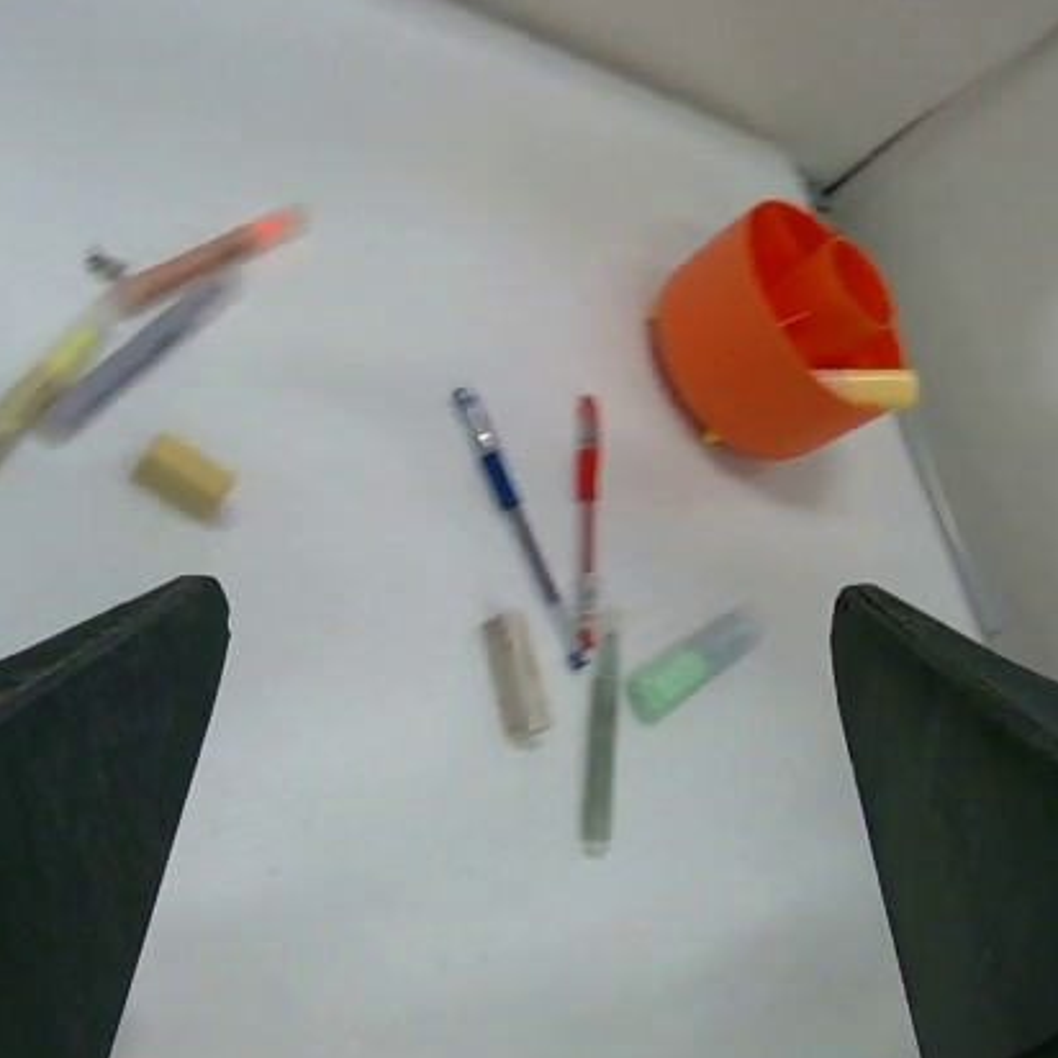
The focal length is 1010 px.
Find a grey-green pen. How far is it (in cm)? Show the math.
Pixel: (607, 686)
Edges: (595, 856), (608, 620)
Size in pixels = sqrt((608 - 595)^2 + (856 - 620)^2) = 236 px
Actual size ≈ 11.4 cm
Distance from the camera = focal length * actual size / size in pixels = 1010 * 11.4 / 236 = 48.8 cm
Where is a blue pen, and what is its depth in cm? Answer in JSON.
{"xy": [471, 407], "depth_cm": 50.2}
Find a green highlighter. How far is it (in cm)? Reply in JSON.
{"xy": [720, 643], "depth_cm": 54.3}
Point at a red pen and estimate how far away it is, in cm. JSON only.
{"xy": [589, 445], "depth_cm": 54.7}
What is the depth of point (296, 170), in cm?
49.9
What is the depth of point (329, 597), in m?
0.409
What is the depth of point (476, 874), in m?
0.399
